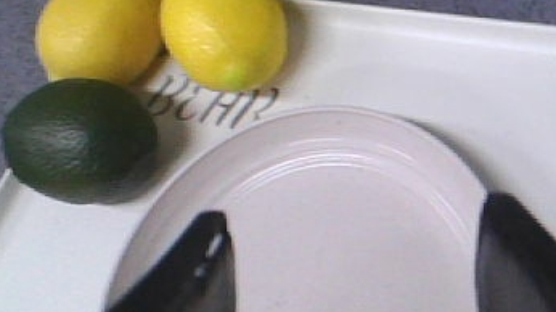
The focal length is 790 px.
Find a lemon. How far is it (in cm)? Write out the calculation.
Pixel: (222, 16)
Edges: (161, 24), (285, 24)
Size in the image = 285 - 161 = 124 px
Actual size ≈ 6.5 cm
Depth = focal length · actual size / size in the image = 790 · 6.5 / 124 = 41.4 cm
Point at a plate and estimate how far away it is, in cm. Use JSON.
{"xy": [351, 209], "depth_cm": 38.6}
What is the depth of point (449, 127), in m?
0.39
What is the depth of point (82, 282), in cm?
41.5
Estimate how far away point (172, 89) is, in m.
0.47
